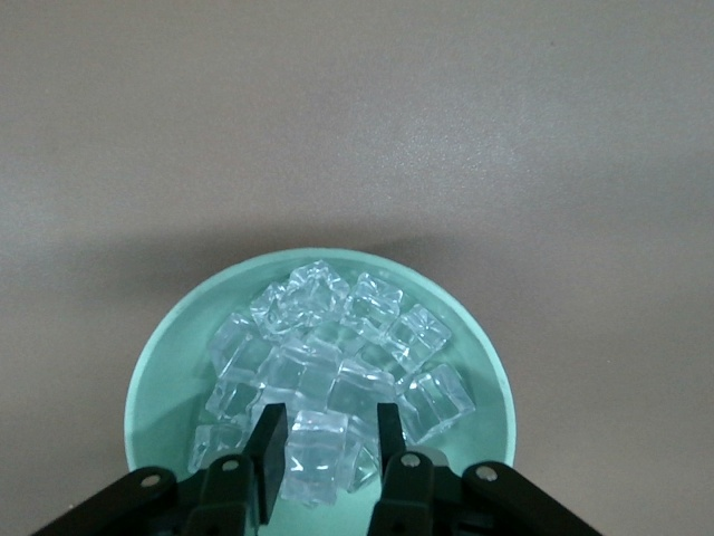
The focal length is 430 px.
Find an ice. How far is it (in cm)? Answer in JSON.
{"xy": [435, 401], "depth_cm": 17.1}
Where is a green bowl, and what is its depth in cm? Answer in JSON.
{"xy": [172, 380], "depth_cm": 16.1}
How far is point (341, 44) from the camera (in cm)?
17.9
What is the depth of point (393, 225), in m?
0.189
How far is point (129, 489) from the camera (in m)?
0.104
